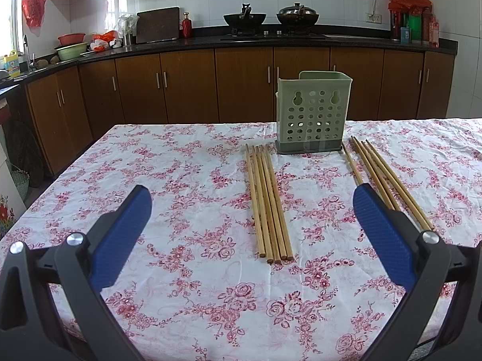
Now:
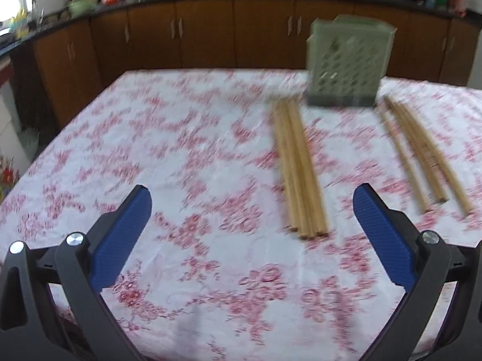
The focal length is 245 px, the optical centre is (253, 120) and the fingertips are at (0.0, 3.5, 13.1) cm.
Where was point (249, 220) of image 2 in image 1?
[225, 249]
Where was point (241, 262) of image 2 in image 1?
[219, 282]
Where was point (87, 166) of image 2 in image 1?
[85, 207]
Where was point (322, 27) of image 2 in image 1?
[286, 82]
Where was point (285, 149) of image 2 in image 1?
[257, 191]
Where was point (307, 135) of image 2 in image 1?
[276, 179]
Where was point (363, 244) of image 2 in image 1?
[323, 265]
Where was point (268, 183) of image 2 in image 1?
[242, 219]
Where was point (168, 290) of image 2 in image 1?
[158, 304]
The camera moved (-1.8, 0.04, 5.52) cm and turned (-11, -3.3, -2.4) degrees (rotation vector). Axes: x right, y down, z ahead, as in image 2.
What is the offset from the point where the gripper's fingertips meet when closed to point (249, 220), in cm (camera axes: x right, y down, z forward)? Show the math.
In image 1: (225, 249)
Lens distortion: too large to triangulate
Depth ~ 21.8 cm
Right of the camera ~ -0.4 cm
Down from the camera ~ 9.5 cm
From the fingertips = (right, down, depth) - fingertips = (-0.4, 9.5, 21.8) - (0.0, 3.5, 13.1) = (-0.4, 6.0, 8.7) cm
If I closed now, would that point be between the fingertips? no
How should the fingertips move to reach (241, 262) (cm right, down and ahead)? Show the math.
In image 1: (219, 282)
Lens distortion: too large to triangulate
Depth ~ 18.0 cm
Right of the camera ~ -1.0 cm
Down from the camera ~ 12.0 cm
From the fingertips = (right, down, depth) - fingertips = (-1.0, 12.0, 18.0) - (0.0, 3.5, 13.1) = (-1.0, 8.5, 4.9) cm
If I closed now, would that point be between the fingertips? no
